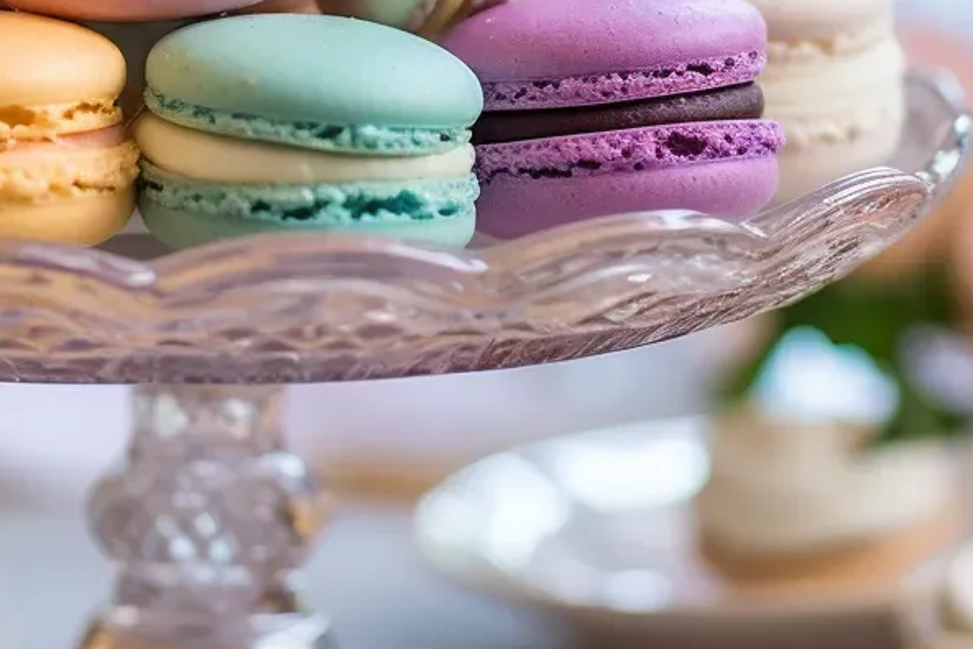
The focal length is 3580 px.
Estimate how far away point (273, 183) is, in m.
0.458
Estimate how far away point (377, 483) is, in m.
0.689
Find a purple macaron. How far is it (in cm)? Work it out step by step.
Position in the image: (618, 105)
Edge pixels: (484, 109), (760, 102)
Apparent span = √((760 - 484)² + (109 - 102)²) = 276 px
True span ≈ 3.7 cm
Distance = focal length · true span / apparent span = 3580 · 3.7 / 276 = 48.0 cm
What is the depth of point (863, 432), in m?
0.605
